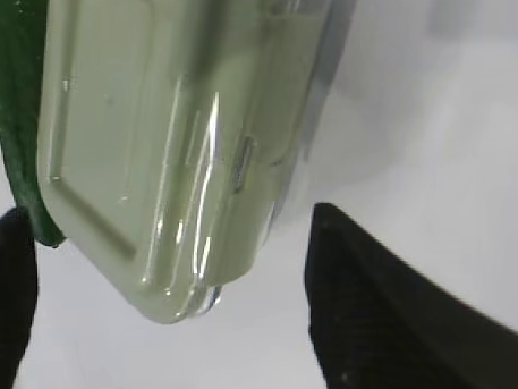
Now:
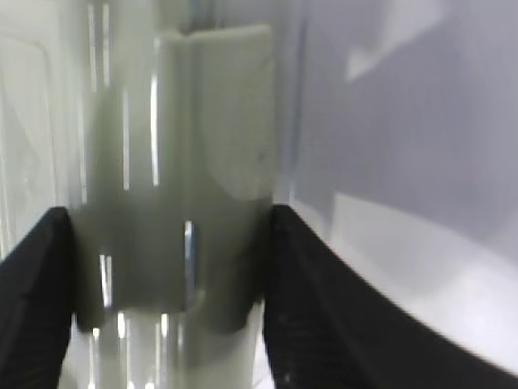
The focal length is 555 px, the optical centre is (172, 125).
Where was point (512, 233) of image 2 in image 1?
[333, 94]
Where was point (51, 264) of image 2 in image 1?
on the gripper
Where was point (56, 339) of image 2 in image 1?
on the gripper
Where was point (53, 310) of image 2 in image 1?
on the gripper
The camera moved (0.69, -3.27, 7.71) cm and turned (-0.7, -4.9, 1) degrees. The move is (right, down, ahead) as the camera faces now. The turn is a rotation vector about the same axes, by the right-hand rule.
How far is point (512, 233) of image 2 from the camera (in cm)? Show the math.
Same point in image 1: (333, 94)
Lens distortion: small
Without the rotation = (333, 94) rotated by (0.7, 4.9, -1) degrees = (385, 83)
Shift in y = 83 - 233 = -150 px
Pixels from centre = 83 - 125 = -42 px
Depth = (focal length · move down - pixels from centre · move ahead) / shift = (555 · (-3.27) - (-42) · 7.71) / (-150) = (-1814.85 - (-323.82)) / (-150) = -1491.03 / (-150) = 9.9 cm
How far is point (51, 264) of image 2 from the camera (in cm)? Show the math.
Same point in image 1: it moves with the camera, so can't triangulate
Estimated depth ≈ 9.3 cm
